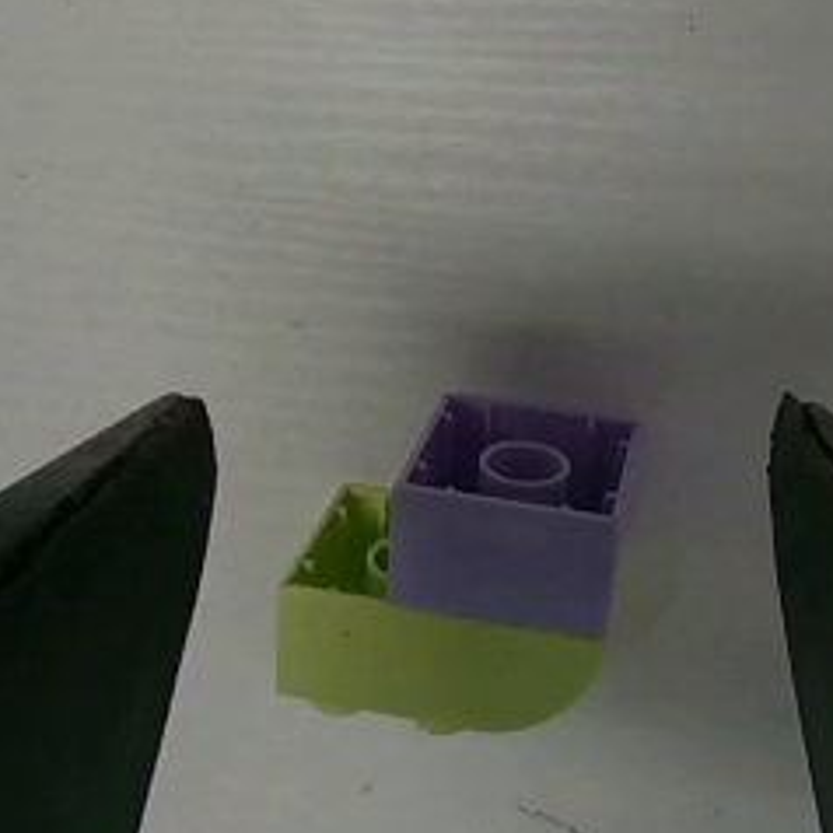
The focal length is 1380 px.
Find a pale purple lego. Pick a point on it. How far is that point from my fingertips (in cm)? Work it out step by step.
Where the fingertips would meet: pixel (489, 432), depth: about 14.9 cm
Pale purple lego: pixel (512, 488), depth: about 19.2 cm
Ahead = object depth - fingertip depth = 19.2 - 14.9 = 4.3 cm
Right of the fingertips: about 0.1 cm
Down from the fingertips: about 1.3 cm
Straight-line distance = sqrt(ahead^2 + right^2 + down^2) = sqrt(4.3^2 + 0.1^2 + 1.3^2) = 4.5 cm
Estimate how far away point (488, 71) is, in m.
0.197
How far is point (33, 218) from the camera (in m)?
0.217
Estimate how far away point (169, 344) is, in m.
0.220
